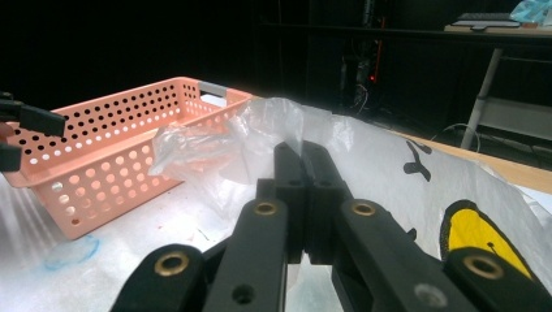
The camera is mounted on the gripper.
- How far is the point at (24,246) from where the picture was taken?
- 29.4 cm.
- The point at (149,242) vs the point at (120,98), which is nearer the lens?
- The point at (149,242).
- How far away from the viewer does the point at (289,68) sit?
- 154.1 cm.
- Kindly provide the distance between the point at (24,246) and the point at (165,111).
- 30.5 cm.
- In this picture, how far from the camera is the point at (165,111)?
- 53.5 cm.
